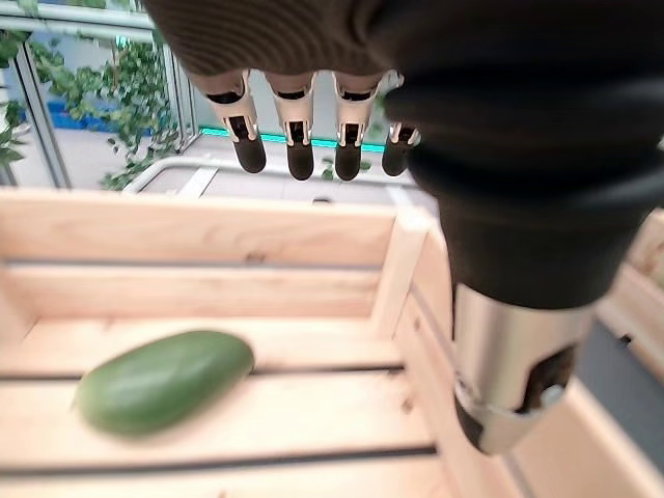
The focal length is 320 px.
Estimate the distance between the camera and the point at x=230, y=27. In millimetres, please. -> 65 millimeters
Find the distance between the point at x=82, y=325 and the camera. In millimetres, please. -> 273 millimeters
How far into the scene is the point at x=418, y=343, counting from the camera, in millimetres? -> 261 millimeters
